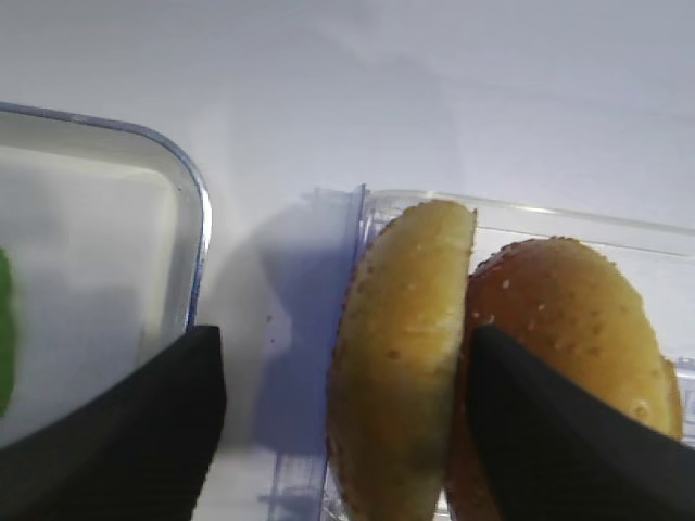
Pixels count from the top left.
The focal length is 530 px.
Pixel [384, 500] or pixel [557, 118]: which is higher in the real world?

Pixel [384, 500].

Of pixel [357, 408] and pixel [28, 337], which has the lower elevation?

Pixel [28, 337].

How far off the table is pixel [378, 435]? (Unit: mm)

95 millimetres.

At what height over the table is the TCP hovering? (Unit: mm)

84 millimetres.

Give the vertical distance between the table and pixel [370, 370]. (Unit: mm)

93 millimetres.

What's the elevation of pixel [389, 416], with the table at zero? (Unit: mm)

96 millimetres.

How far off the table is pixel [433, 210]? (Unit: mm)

76 millimetres.

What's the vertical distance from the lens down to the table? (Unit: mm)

206 millimetres.

